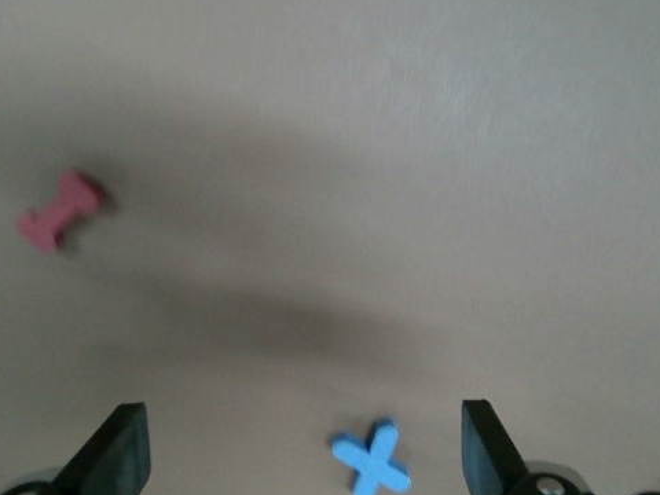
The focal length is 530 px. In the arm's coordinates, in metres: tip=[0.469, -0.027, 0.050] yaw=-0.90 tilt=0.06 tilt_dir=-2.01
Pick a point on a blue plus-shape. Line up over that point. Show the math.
Blue plus-shape: at (373, 464)
Going straight down, the gripper lands at: (309, 343)
Error right in the image ≈ 0.025 m
Error up in the image ≈ -0.052 m
Image right, in the arm's axes = (cos(yaw), sin(yaw)) = (cos(-0.90), sin(-0.90)) = (0.622, -0.783)
Image up, in the arm's axes = (-sin(yaw), cos(yaw)) = (0.783, 0.622)
Move = error right × image right + error up × image up = 0.025 × (0.622, -0.783) + (-0.052) × (0.783, 0.622) = (-0.025, -0.052) m
Target = tip + move = (0.469, -0.027) + (-0.025, -0.052) = (0.444, -0.079) m
Distance to move = √((-0.025)² + (-0.052)²) = 0.058 m
Lined up before the move (within 0.02 m)? 0.058 ≥ 0.02, so no
